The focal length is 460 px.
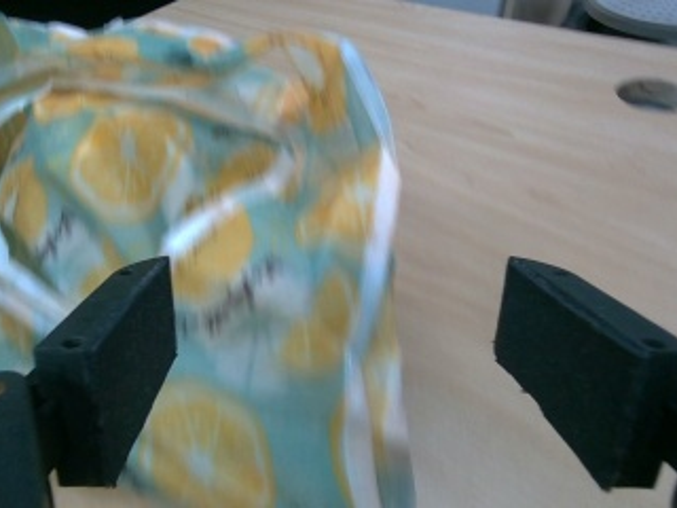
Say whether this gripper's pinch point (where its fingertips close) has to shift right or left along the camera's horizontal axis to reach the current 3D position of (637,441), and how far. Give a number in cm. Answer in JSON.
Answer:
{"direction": "right", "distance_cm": 4.5}

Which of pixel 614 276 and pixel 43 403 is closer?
pixel 43 403

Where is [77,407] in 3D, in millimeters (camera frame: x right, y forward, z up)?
(-37, 62, -22)

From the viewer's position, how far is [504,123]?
0.35 metres

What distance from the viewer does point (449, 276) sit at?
25.6cm

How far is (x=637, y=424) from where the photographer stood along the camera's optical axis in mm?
70

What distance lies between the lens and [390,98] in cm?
38.6

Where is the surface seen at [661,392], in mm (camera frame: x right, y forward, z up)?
(45, 69, -20)

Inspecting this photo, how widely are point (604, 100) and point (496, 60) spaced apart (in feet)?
0.33

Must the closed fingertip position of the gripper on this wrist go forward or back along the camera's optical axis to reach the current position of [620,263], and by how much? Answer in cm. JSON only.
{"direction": "forward", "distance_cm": 14.4}

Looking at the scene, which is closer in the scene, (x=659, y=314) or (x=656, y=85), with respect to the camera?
(x=659, y=314)

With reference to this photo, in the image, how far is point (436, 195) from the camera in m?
0.30

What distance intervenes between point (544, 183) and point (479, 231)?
6.3 centimetres

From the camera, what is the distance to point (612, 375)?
7.2cm

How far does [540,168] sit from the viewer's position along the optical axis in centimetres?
31.4

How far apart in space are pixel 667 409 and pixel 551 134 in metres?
0.31

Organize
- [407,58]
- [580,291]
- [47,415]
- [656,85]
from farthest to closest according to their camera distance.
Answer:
[407,58]
[656,85]
[580,291]
[47,415]

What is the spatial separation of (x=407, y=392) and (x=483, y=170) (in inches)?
6.70

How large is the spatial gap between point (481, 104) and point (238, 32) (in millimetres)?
292

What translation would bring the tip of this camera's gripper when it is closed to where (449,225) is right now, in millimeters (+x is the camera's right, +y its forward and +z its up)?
(67, 169, 23)

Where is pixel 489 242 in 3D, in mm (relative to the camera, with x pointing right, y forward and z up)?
(85, 271, 7)

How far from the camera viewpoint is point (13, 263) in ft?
0.56

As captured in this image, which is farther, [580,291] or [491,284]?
[491,284]

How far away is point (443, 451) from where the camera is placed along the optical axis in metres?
0.19

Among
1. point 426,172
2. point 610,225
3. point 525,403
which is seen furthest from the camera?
point 426,172

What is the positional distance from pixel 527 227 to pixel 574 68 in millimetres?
204

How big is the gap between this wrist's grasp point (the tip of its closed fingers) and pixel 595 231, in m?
0.22
